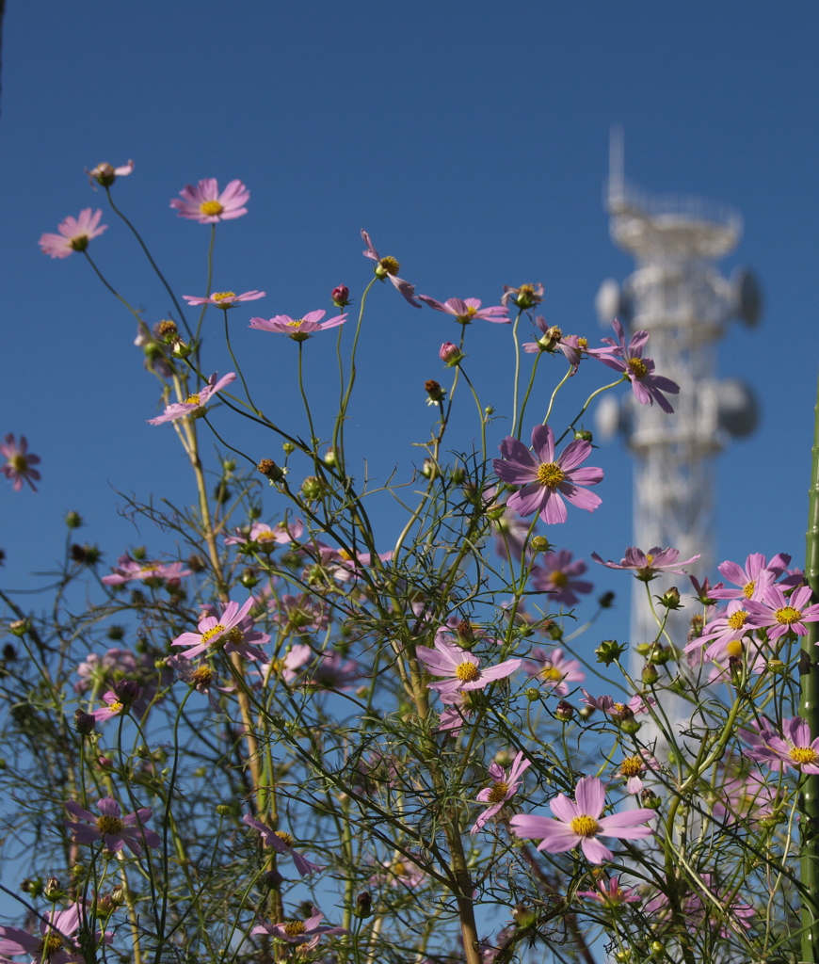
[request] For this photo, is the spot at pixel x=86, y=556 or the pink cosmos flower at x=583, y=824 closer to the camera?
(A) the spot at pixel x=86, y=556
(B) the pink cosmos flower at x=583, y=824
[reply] B
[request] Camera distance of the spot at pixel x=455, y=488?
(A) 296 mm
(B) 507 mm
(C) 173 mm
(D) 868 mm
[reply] D
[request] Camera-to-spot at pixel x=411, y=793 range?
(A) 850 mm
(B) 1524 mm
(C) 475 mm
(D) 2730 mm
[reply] A
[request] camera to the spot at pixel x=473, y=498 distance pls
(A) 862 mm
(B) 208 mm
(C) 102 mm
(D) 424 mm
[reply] A
